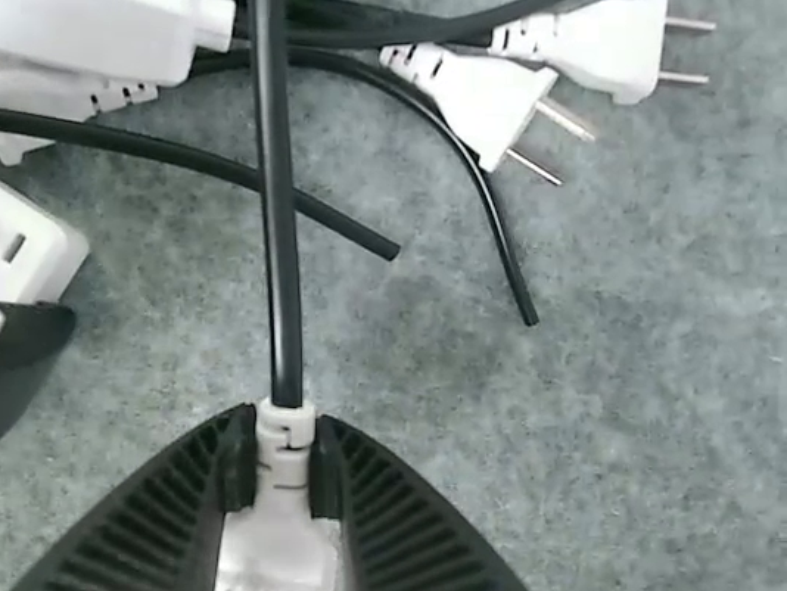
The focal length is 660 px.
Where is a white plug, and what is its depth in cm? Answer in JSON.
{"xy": [604, 44], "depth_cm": 15.5}
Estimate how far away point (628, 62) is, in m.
0.16
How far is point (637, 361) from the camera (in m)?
0.18
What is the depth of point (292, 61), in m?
0.16
